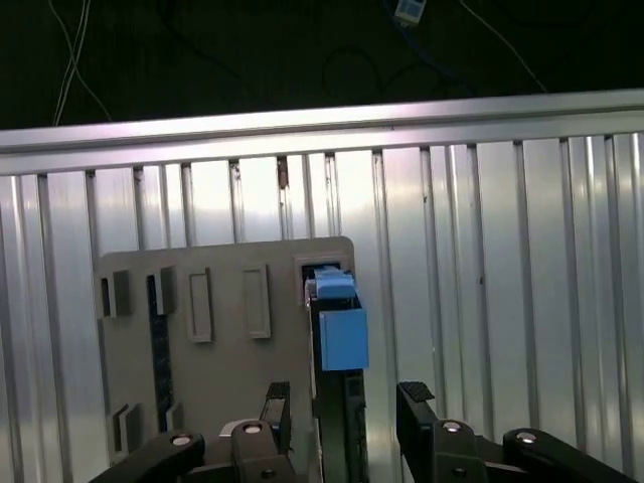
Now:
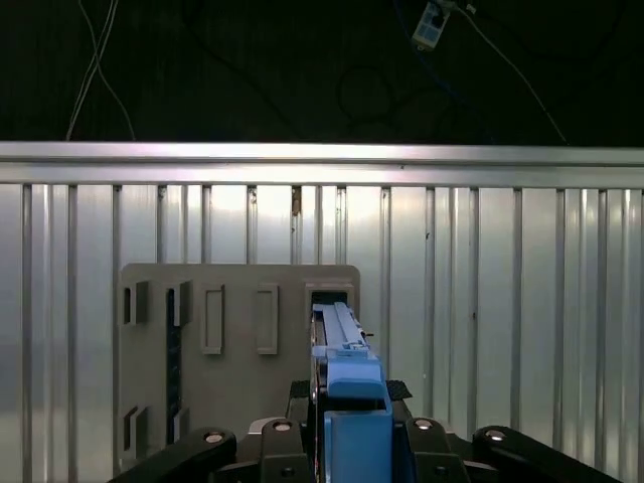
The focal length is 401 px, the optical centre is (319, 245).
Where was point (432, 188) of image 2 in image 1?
[426, 148]
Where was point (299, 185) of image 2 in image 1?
[284, 155]
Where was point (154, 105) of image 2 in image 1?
[137, 104]
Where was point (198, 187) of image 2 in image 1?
[177, 166]
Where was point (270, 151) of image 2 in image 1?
[250, 121]
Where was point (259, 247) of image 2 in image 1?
[246, 225]
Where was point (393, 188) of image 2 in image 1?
[385, 151]
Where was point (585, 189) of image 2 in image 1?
[589, 137]
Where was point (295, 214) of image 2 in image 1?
[282, 188]
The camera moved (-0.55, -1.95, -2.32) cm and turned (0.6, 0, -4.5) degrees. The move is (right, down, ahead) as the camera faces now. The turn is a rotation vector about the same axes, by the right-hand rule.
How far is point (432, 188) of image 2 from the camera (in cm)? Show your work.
In image 1: (426, 148)
Lens distortion: small
With the camera's turn undone = (426, 148) rotated by (-0.6, 0, 4.5) degrees = (433, 161)
Parallax in y = 161 - 188 = -27 px
Pixels from centre = 161 - 245 = -84 px
Depth = (focal length * move down - pixels from centre * move ahead) / parallax = (401 * (-1.95) - (-84) * (-2.32)) / (-27) = (-781.95 - 194.88) / (-27) = -976.83 / (-27) = 36.2 cm
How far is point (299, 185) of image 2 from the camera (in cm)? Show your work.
In image 1: (284, 155)
Lens distortion: small
With the camera's turn undone = (284, 155) rotated by (-0.6, 0, 4.5) degrees = (291, 157)
Parallax in y = 157 - 185 = -28 px
Pixels from centre = 157 - 245 = -88 px
Depth = (focal length * move down - pixels from centre * move ahead) / parallax = (401 * (-1.95) - (-88) * (-2.32)) / (-28) = (-781.95 - 204.16) / (-28) = -986.11 / (-28) = 35.2 cm
